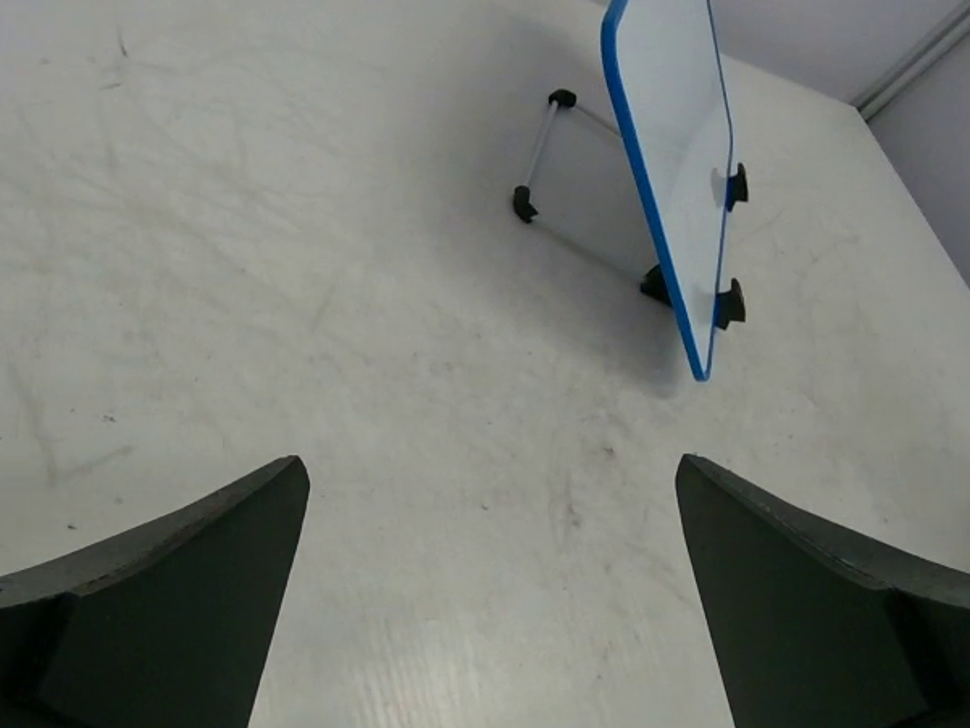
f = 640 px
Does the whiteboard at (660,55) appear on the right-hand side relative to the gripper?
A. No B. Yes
B
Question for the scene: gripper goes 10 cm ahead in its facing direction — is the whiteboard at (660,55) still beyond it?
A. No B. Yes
B
